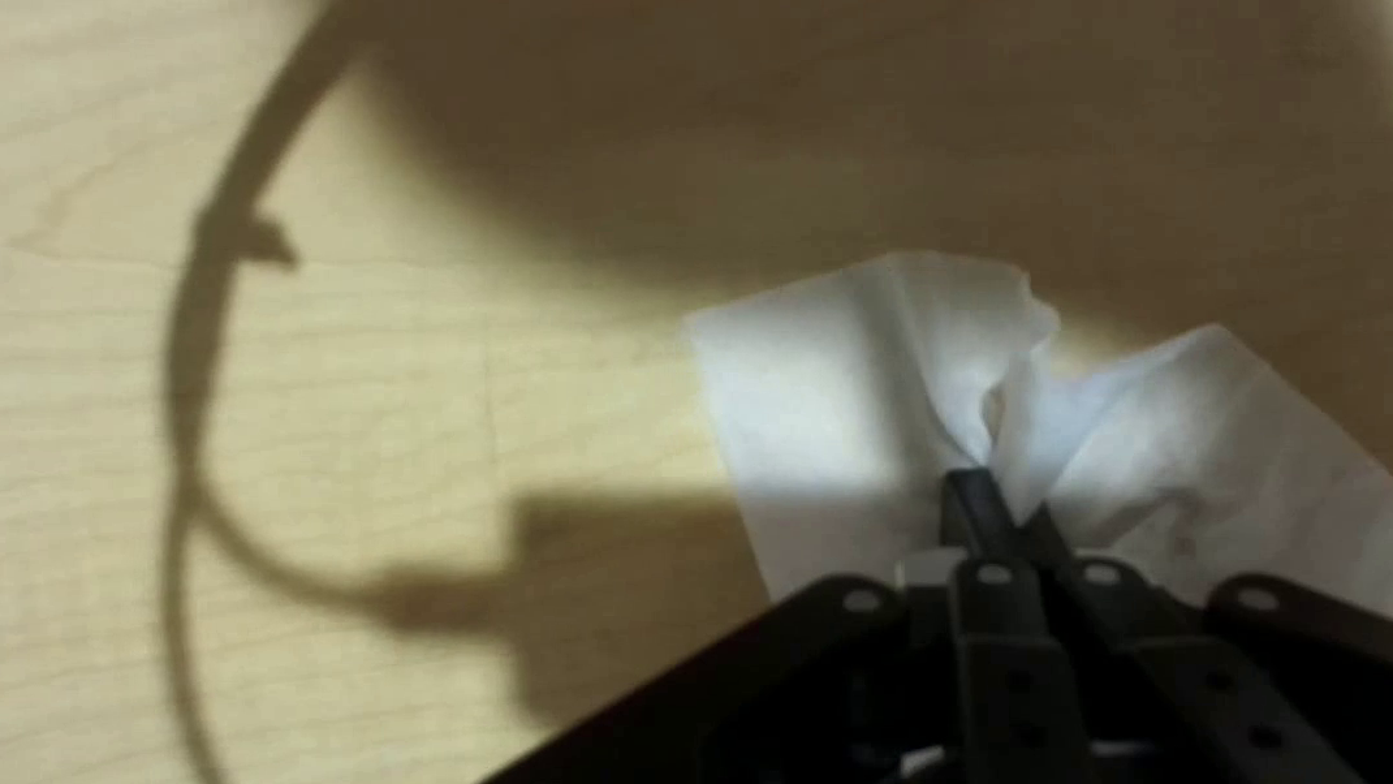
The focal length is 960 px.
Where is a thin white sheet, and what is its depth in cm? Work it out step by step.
Location: (823, 393)
Edge pixels: (711, 422), (1353, 439)
Apparent span = √((1353 - 711)² + (439 - 422)²) = 642 px
Physical span ≈ 11.5 cm
Depth = focal length × physical span / apparent span = 960 × 11.5 / 642 = 17.2 cm
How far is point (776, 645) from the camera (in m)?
0.111
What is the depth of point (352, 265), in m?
0.180
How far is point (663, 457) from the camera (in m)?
0.179
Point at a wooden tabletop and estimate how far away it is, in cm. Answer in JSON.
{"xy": [379, 406], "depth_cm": 18.2}
